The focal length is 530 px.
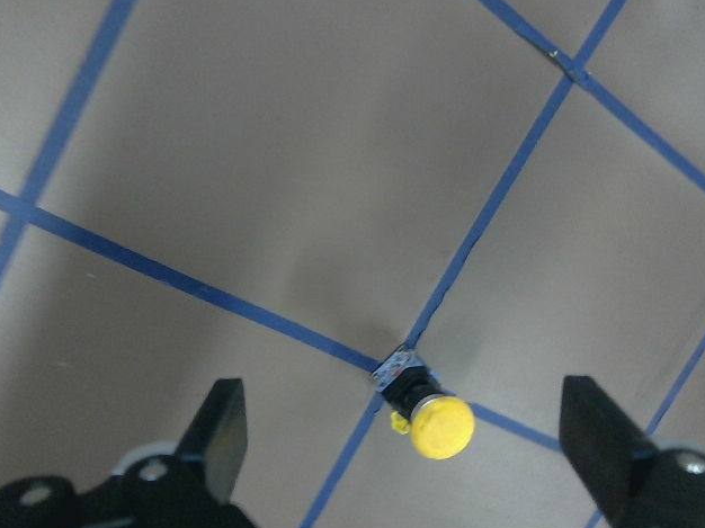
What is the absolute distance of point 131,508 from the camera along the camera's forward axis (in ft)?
0.299

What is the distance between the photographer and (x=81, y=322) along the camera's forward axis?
1.055ft

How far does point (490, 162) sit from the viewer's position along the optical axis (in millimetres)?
363

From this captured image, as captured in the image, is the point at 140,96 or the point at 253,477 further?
the point at 253,477

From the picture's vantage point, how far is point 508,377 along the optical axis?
0.412 metres

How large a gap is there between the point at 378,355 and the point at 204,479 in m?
0.272

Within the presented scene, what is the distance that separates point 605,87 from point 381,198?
7.22 inches

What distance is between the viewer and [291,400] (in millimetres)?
366

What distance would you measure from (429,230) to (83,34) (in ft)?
0.778

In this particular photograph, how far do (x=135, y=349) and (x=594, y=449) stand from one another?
28.5 centimetres

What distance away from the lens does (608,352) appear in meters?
0.429

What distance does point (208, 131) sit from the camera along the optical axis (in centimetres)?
31.5

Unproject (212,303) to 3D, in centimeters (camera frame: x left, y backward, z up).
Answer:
(8.9, -33.7, -2.5)

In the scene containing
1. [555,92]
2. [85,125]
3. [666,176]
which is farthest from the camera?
[666,176]

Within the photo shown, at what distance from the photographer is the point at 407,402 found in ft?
1.142

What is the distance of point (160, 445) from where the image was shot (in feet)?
1.133

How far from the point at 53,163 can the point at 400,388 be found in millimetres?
254

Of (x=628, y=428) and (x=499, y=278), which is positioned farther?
(x=499, y=278)

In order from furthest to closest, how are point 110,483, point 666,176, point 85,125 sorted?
point 666,176, point 85,125, point 110,483

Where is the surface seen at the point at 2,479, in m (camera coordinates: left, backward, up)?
(0.221, -0.336, -0.136)

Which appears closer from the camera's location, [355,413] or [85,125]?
[85,125]

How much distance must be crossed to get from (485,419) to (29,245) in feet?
1.109

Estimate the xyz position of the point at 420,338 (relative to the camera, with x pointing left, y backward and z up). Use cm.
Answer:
(-5.0, -38.4, -5.4)
